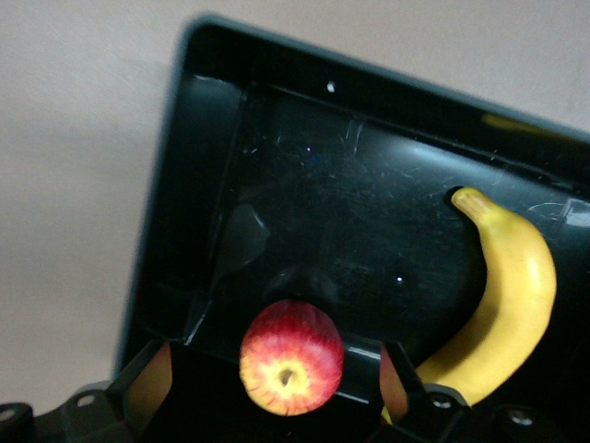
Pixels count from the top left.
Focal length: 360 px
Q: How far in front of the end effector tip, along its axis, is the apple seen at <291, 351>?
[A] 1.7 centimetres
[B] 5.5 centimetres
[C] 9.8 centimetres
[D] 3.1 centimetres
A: B
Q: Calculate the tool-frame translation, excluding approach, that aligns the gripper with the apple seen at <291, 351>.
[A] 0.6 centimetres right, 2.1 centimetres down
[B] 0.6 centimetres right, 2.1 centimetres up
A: A
